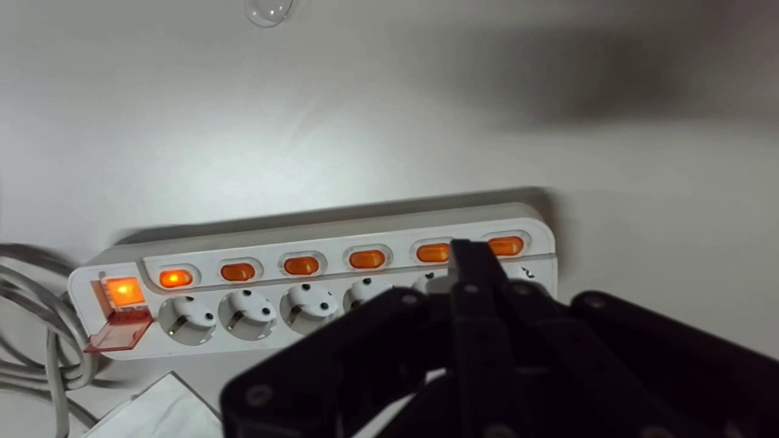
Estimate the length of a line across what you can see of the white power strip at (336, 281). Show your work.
Real span ≈ 31.0 cm
Endpoints: (76, 310), (556, 258)
Span in pixels = √((556 - 76)² + (310 - 258)²) = 483 px
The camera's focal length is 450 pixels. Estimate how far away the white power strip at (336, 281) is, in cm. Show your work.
Depth = focal length × real span / span in pixels = 450 × 31.0 / 483 = 28.9 cm
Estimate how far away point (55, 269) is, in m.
0.326
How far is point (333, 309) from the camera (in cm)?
30.6
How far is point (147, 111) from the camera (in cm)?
28.0
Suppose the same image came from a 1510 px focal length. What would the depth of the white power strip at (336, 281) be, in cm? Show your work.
Depth = focal length × real span / span in pixels = 1510 × 31.0 / 483 = 96.9 cm
